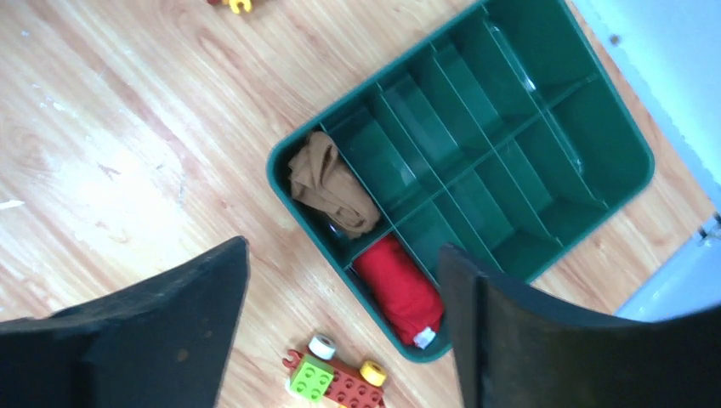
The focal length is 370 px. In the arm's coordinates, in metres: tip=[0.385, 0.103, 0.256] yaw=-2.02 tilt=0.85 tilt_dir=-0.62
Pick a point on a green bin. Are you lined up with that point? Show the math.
Green bin: pixel (489, 139)
Spot straight below the gripper: (313, 210)
Gap right in the picture ≈ 0.185 m
Gap up in the picture ≈ 0.070 m
Picture right, in the arm's axes = (cos(yaw), sin(yaw)) = (cos(-2.02), sin(-2.02)) = (-0.434, -0.901)
Picture up, in the arm's axes = (-sin(yaw), cos(yaw)) = (0.901, -0.434)
Move = gap right × picture right + gap up × picture up = 0.185 × (-0.434, -0.901) + 0.070 × (0.901, -0.434) = (-0.017, -0.197) m
New position = tip + move = (0.385, 0.103) + (-0.017, -0.197) = (0.368, -0.094) m
Length of the move = √((-0.017)² + (-0.197)²) = 0.198 m
Lined up (within 0.02 m)? 0.198 ≥ 0.02, so no
